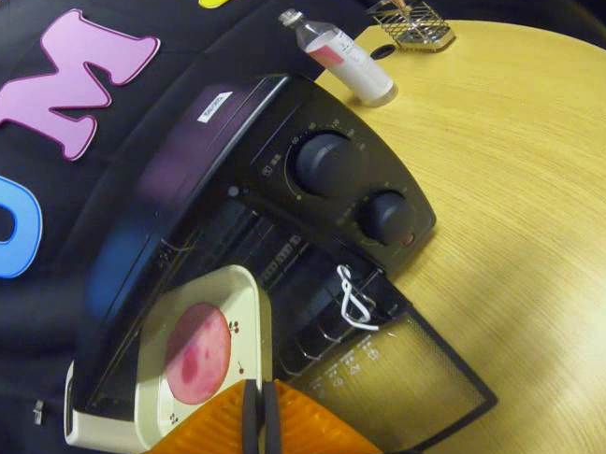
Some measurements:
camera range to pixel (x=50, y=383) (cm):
56.8
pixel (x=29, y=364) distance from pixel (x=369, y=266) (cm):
99.9
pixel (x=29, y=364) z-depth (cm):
53.9
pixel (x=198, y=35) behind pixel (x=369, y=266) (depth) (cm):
31.8
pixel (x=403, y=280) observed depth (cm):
26.0
